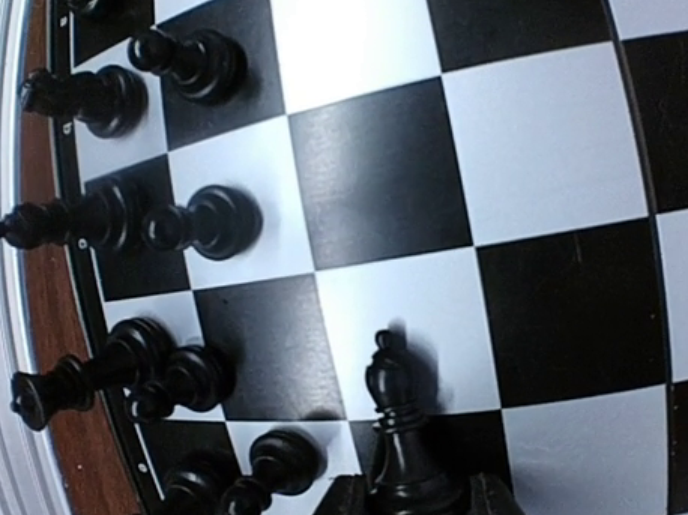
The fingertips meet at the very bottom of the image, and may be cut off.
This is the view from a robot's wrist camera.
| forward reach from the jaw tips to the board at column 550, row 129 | 0.023m. |
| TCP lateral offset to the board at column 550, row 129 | Right by 0.023m. |
